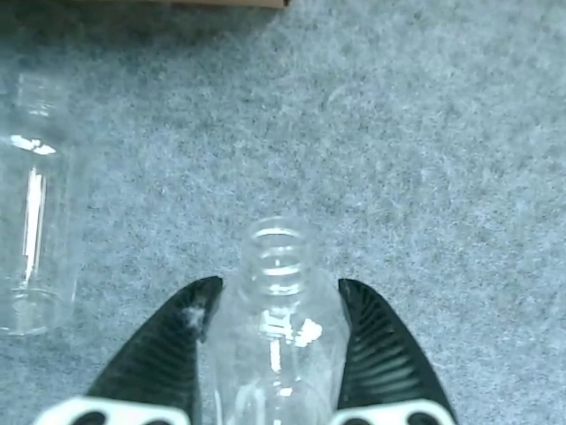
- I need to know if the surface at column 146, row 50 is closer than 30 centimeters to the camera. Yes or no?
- Yes.
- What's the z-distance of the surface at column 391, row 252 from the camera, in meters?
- That's 0.208 meters.
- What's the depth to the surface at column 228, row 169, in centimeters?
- I'd estimate 19.2 centimeters.
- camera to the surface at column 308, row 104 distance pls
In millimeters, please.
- 185 millimeters, roughly.
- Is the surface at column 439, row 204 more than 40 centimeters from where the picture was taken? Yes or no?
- No.
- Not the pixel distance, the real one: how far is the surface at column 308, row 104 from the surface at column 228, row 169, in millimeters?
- They're about 49 millimeters apart.
